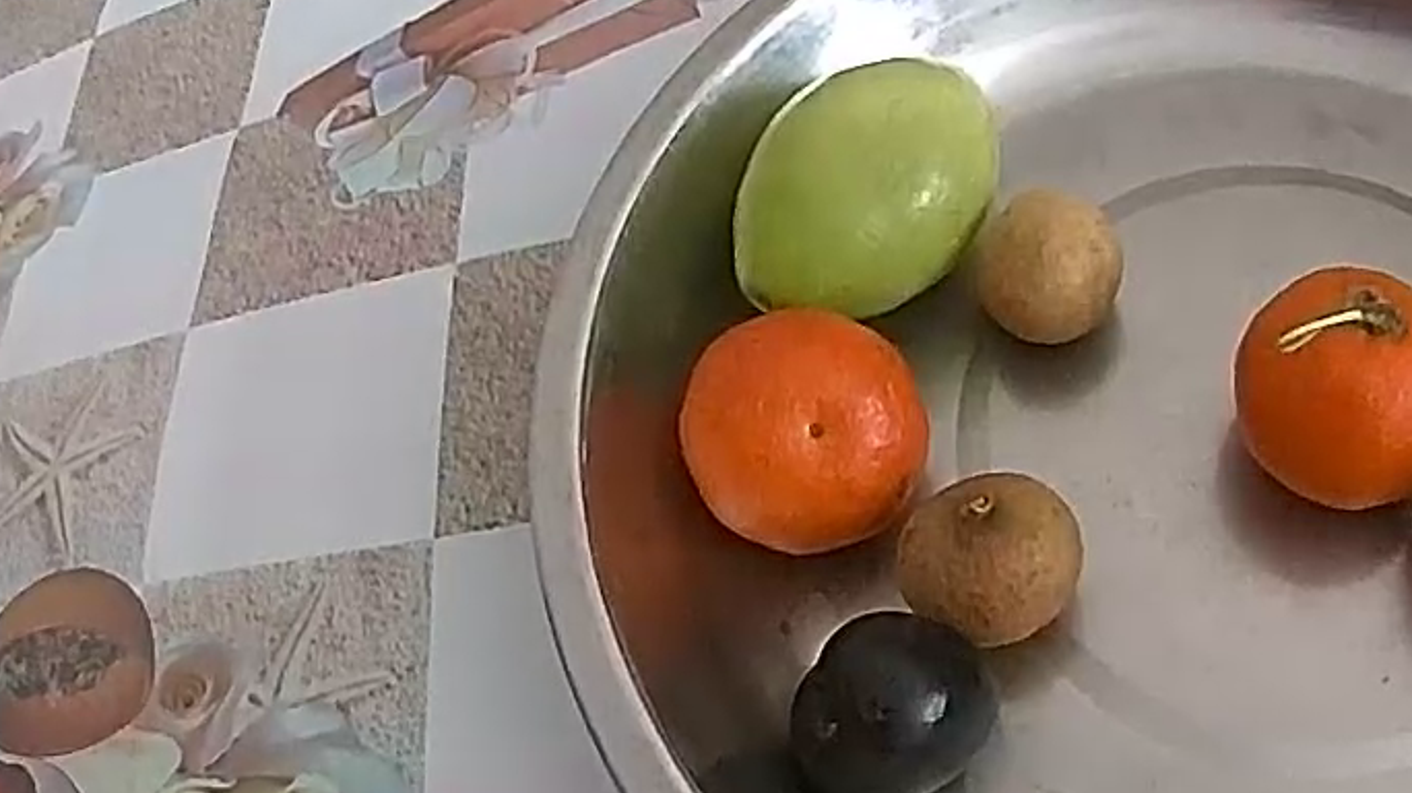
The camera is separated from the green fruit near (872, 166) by 19.3 cm.
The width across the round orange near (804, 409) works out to 3.5 cm.
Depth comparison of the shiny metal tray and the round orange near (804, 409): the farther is the shiny metal tray.
